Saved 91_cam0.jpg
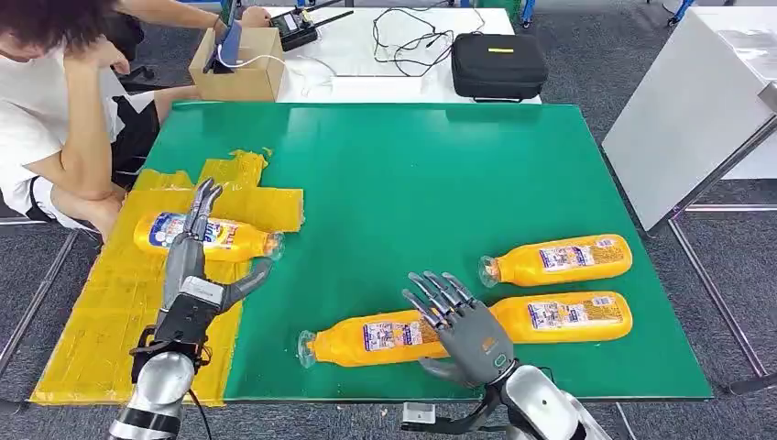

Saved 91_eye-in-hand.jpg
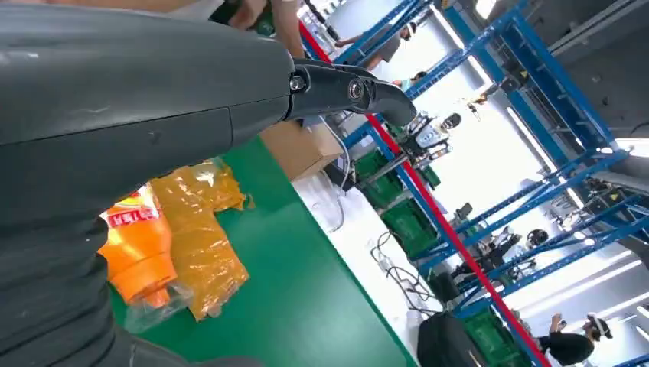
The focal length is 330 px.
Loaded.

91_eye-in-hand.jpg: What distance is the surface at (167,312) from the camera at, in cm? roughly 34.4 cm
